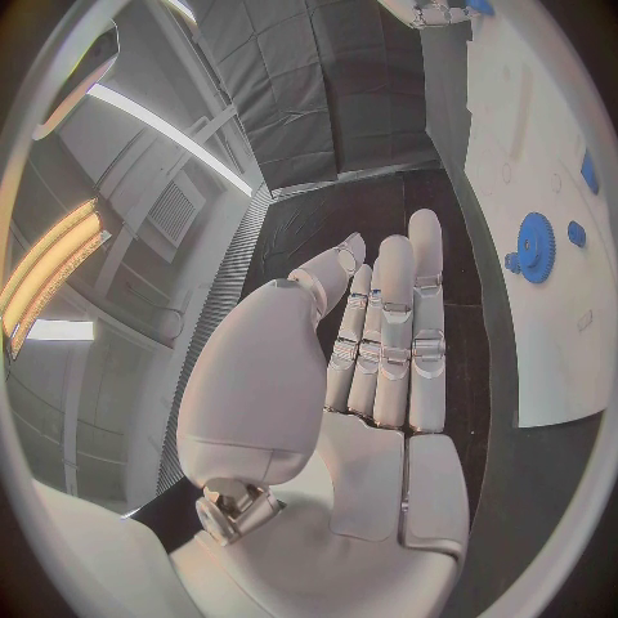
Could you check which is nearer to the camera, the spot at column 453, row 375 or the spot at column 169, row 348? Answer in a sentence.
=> I'd say the spot at column 453, row 375.
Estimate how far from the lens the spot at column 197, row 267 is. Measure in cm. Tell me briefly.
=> Roughly 152.1 centimetres from the viewpoint.
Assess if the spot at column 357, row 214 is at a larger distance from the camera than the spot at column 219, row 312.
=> No.
